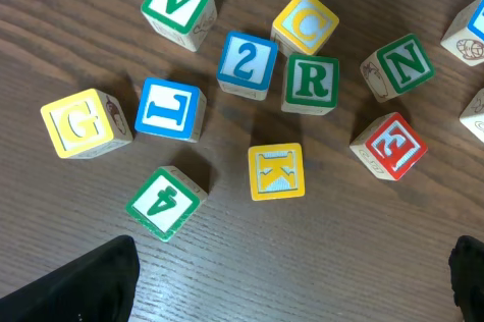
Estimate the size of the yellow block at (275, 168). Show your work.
True span: about 3.0 cm
Edge pixels: (274, 144), (278, 198)
Span in the image = sqrt((278 - 274)^2 + (198 - 144)^2) = 54 px
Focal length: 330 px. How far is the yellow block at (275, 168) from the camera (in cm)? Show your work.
Distance from the camera = focal length * true span / span in the image = 330 * 3.0 / 54 = 18.3 cm
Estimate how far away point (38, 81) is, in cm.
20.2
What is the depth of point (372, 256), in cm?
21.9
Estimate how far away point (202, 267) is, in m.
0.206
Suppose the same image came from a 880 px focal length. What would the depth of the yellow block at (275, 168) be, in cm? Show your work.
Distance from the camera = focal length * true span / span in the image = 880 * 3.0 / 54 = 48.9 cm
